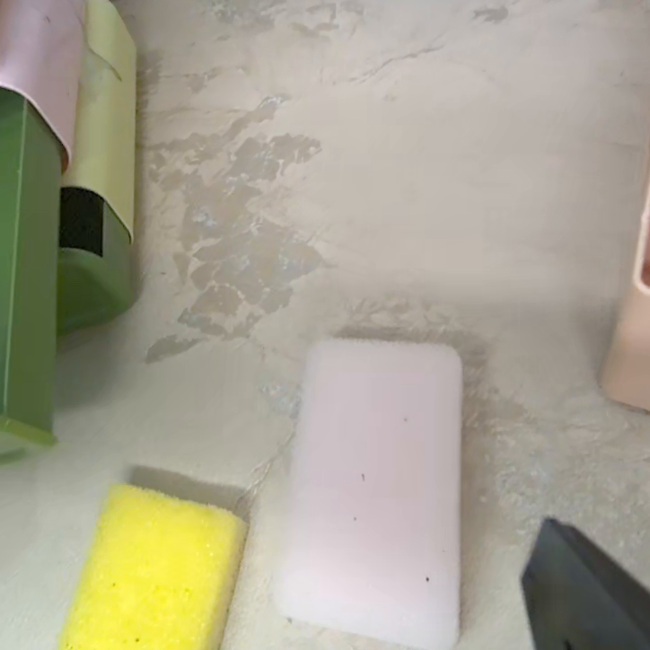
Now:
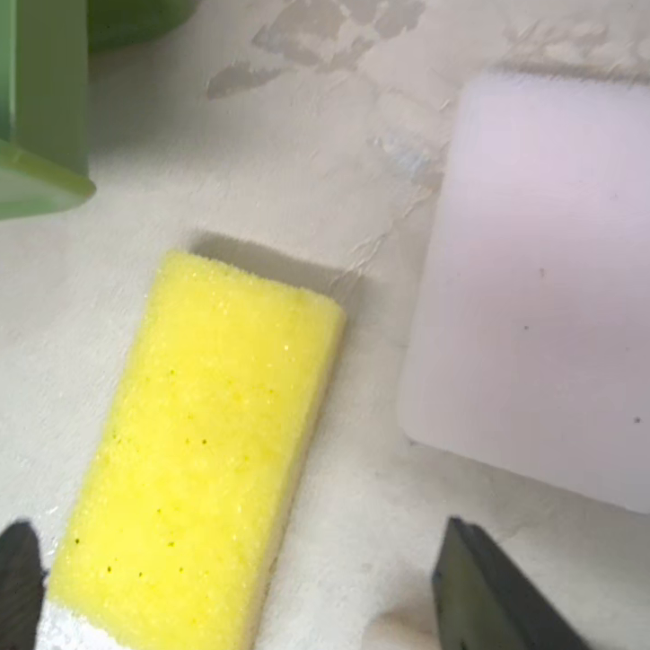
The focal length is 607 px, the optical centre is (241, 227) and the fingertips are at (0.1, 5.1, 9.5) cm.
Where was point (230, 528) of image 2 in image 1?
out of view
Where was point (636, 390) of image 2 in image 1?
[424, 557]
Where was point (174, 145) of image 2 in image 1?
[120, 401]
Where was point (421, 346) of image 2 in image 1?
[292, 542]
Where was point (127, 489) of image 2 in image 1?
out of view
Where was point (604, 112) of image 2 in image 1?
[394, 361]
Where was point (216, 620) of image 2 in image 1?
out of view
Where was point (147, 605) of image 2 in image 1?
out of view
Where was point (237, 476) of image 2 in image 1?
out of view
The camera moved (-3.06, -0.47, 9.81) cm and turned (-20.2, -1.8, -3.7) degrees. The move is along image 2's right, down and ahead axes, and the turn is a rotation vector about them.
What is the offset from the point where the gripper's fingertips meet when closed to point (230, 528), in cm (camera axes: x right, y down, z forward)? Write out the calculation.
Match in image 1: out of view, so can't triangulate
Depth by eye ≈ 19.0 cm
Right of the camera ≈ -0.4 cm
Down from the camera ≈ 8.8 cm
Offset = (right, down, depth) − fingertips = (-0.4, 8.8, 19.0) − (0.1, 5.1, 9.5) = (-0.5, 3.7, 9.5) cm
Is that point where the fingertips would close? no
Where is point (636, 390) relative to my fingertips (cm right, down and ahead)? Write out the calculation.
Match in image 1: (424, 557)
Lens distortion: small
With the camera's turn undone = (424, 557) rotated by (20.2, 1.8, 3.7) degrees = (410, 328)
Parallax in x = 410 − 636 = -226 px
Pixels from centre = 410 − 241 = 169 px
Depth = (focal length × move right − pixels from centre × move ahead) / parallax = (607 × (-3.06) − 169 × 9.81) / (-226) = (-1857.42 − 1657.89) / (-226) = -3515.31 / (-226) = 15.6 cm
Right of the camera ≈ 10.2 cm
Down from the camera ≈ 3.9 cm
Offset = (right, down, depth) − fingertips = (10.2, 3.9, 15.6) − (0.1, 5.1, 9.5) = (10.1, -1.2, 6.1) cm
Is that point where the fingertips would close? no
